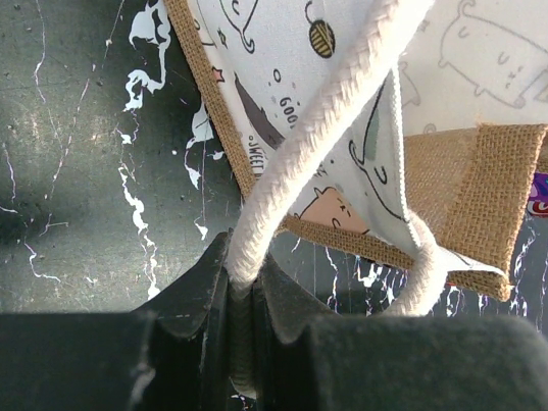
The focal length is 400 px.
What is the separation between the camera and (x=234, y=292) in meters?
0.106

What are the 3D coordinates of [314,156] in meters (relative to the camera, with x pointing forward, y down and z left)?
(0.091, -0.011, -0.009)

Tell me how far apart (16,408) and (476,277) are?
0.159 m

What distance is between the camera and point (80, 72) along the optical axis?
18.7 cm

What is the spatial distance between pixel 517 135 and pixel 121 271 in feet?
0.655

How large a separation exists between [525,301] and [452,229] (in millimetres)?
483

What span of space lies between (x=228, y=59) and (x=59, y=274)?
139 millimetres

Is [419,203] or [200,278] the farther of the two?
[419,203]

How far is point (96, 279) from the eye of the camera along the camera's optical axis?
207 mm

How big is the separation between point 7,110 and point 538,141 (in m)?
0.226

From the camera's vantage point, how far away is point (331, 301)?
32.2cm

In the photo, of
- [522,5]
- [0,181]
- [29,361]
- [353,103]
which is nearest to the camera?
[29,361]

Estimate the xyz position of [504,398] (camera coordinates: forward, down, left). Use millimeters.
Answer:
(31, 14, -17)

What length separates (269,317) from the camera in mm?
76

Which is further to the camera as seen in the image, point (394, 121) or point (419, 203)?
point (419, 203)

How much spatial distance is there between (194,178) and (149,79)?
61mm

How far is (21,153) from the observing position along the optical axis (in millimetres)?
178

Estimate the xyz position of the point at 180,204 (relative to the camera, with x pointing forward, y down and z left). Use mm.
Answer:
(230, -1, 55)

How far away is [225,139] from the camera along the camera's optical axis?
237 mm

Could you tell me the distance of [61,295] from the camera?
0.648 feet

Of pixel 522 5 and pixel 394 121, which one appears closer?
pixel 394 121

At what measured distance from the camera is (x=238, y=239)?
10.5 cm

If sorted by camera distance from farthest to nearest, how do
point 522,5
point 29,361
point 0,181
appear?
1. point 522,5
2. point 0,181
3. point 29,361
